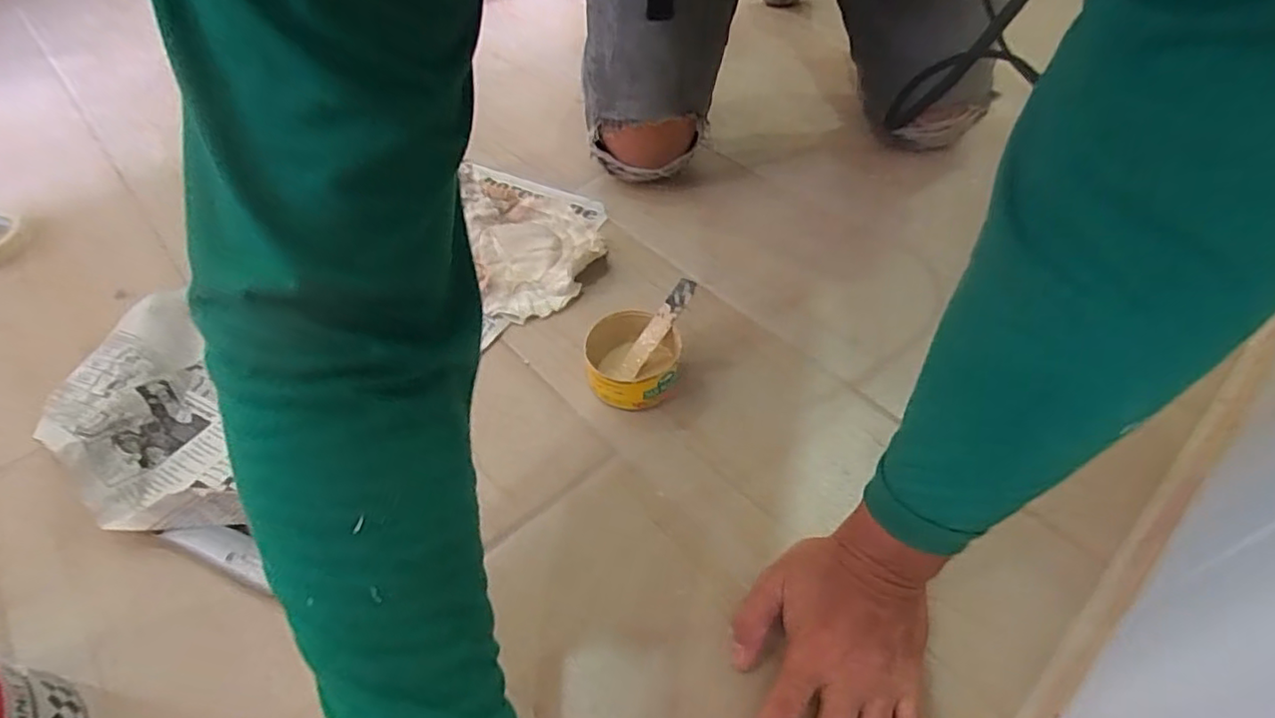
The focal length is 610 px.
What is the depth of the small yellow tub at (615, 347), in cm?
55.4
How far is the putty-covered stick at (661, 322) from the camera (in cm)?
55.8
